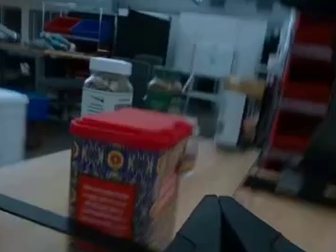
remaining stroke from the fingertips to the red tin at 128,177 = 3.1 cm
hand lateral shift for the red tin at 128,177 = left by 3.9 cm
